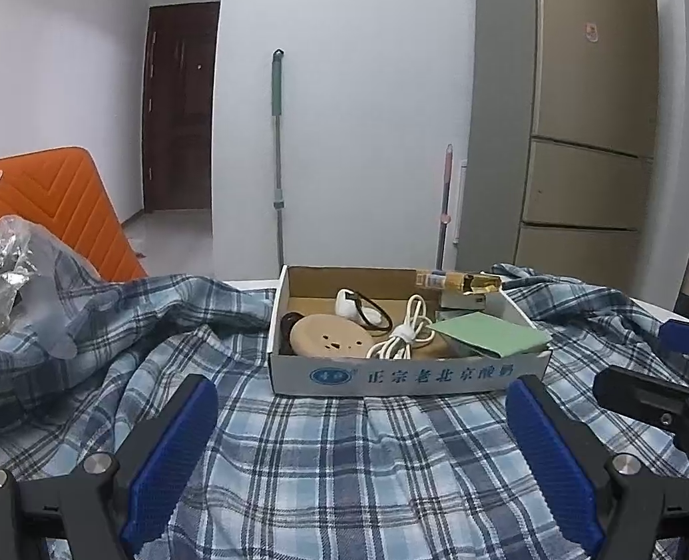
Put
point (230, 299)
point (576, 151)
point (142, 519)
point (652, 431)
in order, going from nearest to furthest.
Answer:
point (142, 519), point (652, 431), point (230, 299), point (576, 151)

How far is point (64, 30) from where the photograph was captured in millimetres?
1826

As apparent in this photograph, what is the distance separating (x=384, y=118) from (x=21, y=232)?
1.342m

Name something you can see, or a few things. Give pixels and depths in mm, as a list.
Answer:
- fridge [569, 84]: 931 mm
- shallow cardboard box [407, 375]: 313 mm

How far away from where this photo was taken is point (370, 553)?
0.185m

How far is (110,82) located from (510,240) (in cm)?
328.9

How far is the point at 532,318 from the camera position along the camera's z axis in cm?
46.9

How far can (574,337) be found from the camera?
426 mm

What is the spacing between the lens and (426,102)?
1391 millimetres

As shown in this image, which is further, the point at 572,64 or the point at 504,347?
the point at 572,64

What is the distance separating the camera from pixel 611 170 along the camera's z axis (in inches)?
40.98

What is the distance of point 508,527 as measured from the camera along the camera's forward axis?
0.196 meters

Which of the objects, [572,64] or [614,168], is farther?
[614,168]

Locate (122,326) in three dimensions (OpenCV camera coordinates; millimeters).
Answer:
(-182, 39, 299)

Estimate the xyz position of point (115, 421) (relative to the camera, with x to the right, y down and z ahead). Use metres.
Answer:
(-0.158, 0.098, 0.238)

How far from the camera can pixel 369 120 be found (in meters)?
1.396

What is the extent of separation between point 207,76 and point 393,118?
2868 millimetres

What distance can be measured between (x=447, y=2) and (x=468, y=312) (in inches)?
54.38
